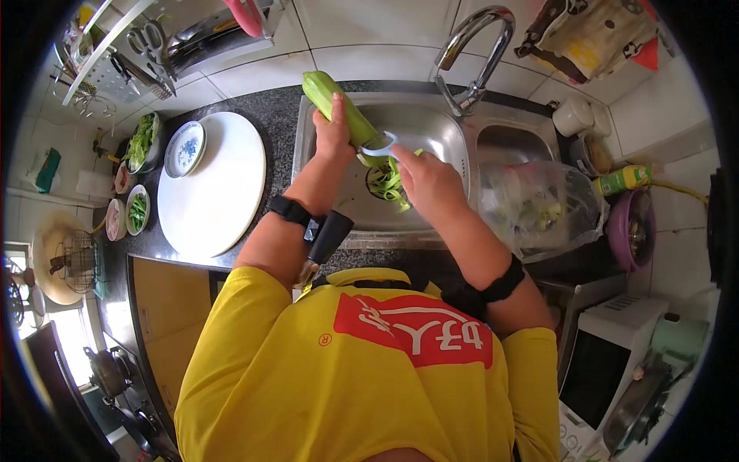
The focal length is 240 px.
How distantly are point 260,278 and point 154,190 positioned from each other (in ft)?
2.20

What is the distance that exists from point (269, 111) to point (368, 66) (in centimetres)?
30.7

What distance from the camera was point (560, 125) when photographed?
1.607 feet

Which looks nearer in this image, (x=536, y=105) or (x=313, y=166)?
(x=313, y=166)

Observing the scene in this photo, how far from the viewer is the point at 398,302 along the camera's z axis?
0.29 m

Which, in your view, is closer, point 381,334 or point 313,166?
point 381,334

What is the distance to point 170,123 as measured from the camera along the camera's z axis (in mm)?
557

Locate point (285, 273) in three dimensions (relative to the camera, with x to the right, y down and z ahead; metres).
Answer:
(-0.101, 0.056, 0.285)

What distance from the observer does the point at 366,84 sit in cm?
53.9

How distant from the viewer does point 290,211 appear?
0.30 m

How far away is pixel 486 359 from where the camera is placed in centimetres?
19.6

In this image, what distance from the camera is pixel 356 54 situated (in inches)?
21.99

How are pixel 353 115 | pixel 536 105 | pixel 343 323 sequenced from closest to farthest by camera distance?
pixel 343 323 < pixel 353 115 < pixel 536 105

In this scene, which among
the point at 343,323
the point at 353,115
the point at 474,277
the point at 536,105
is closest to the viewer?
the point at 343,323

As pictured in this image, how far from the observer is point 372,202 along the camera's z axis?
674mm

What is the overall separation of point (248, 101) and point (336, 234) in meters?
0.55

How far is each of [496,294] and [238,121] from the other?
69.9 cm

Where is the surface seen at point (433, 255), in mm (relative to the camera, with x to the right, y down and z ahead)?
(148, 58, 506)

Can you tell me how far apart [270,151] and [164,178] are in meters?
0.40

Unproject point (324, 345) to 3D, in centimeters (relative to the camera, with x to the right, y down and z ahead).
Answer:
(-3.6, 10.0, 18.6)

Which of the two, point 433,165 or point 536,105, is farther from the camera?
point 536,105

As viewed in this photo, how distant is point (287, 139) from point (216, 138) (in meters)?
0.22

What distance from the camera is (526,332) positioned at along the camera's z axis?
22.7cm
